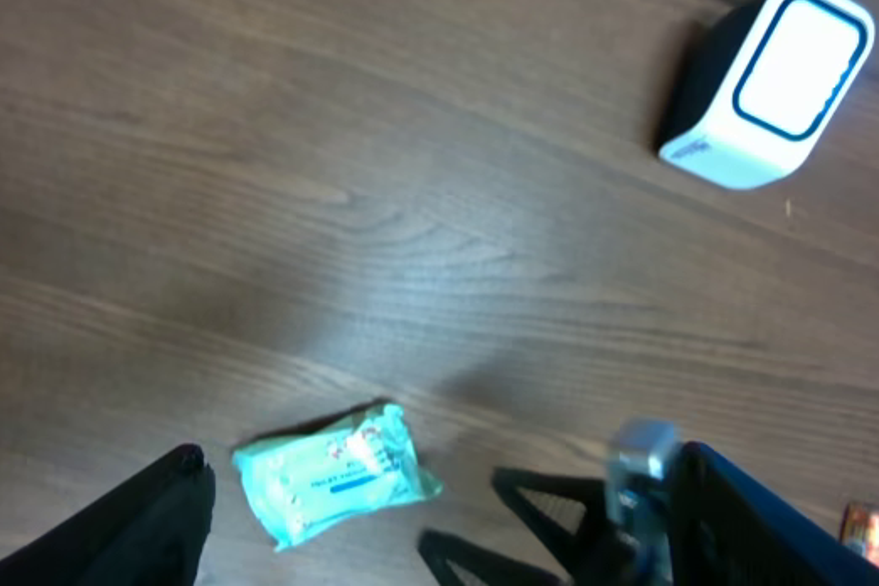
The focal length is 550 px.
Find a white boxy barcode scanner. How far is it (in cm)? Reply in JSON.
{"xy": [777, 63], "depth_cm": 36.8}
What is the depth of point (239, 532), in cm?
38.2
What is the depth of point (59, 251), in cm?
35.3
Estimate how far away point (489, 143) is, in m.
0.410
